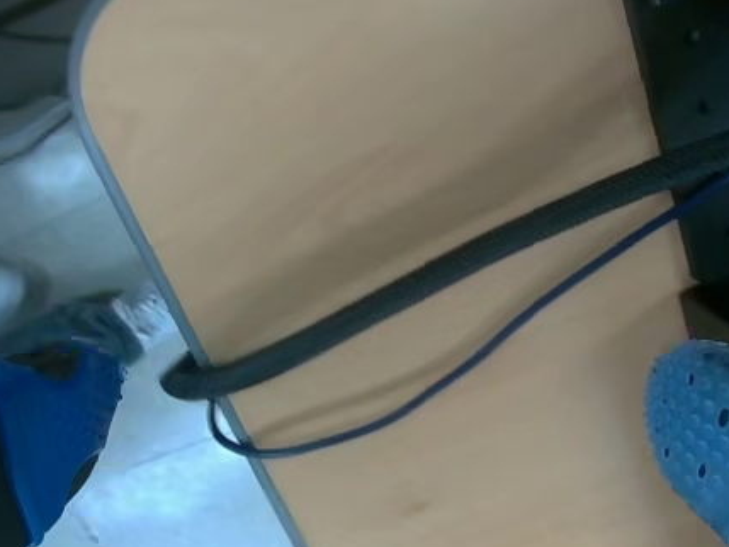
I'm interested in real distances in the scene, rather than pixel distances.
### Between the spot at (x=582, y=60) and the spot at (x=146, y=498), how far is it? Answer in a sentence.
I get 1112 millimetres.

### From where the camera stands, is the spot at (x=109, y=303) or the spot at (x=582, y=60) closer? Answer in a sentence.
That's the spot at (x=582, y=60).

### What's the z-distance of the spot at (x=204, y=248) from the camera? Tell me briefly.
Maybe 320 millimetres.

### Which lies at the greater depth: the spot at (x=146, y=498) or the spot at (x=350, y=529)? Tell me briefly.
Looks like the spot at (x=146, y=498).

